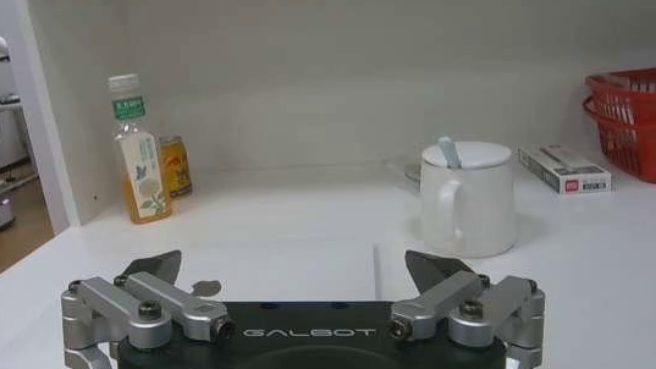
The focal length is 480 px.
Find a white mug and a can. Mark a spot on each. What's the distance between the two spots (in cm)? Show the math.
White mug: pixel (467, 197), depth ≈ 44.8 cm
Can: pixel (176, 166), depth ≈ 73.7 cm
Offset in the image plane ≈ 32.7 cm
Depth offset = 73.7 - 44.8 = 28.9 cm
Total distance = √(offset in the image plane² + depth offset²) = √(32.7² + 28.9²) = 43.6 cm
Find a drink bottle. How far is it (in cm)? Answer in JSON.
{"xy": [141, 164], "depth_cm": 64.6}
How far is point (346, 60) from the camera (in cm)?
77.2
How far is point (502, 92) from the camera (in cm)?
73.1
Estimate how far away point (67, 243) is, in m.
0.633
